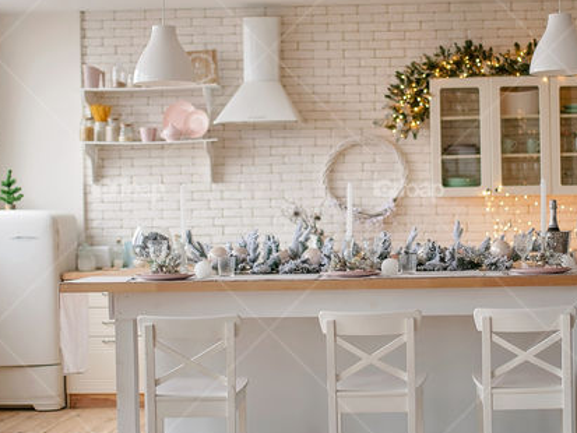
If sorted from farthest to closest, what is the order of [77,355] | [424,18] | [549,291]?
[424,18] → [77,355] → [549,291]

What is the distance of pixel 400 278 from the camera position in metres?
4.24

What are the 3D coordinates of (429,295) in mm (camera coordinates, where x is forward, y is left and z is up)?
(4232, -621, -347)

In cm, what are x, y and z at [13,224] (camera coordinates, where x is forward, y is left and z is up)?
(680, 185, -5)

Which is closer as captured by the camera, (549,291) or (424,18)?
(549,291)

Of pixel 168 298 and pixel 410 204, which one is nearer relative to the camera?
pixel 168 298

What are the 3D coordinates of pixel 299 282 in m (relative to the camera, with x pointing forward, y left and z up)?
(4.30, -0.05, -0.29)

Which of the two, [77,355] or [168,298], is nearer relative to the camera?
[168,298]

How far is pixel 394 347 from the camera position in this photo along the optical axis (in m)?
3.87

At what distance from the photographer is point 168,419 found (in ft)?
15.7

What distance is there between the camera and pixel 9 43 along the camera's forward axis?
7.62 meters

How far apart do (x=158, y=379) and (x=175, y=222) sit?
3.55 metres

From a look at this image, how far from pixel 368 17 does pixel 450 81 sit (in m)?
0.83

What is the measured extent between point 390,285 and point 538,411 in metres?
0.97

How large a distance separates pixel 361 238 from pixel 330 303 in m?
3.03

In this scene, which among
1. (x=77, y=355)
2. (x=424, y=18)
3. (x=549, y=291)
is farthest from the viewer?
(x=424, y=18)

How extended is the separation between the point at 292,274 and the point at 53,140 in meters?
3.68

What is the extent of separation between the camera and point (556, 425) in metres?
4.43

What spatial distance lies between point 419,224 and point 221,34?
2.08 m

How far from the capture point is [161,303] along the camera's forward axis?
4.49 m

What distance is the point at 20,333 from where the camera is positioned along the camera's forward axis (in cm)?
685

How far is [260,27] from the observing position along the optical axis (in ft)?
23.7

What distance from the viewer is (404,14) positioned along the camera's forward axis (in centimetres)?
727
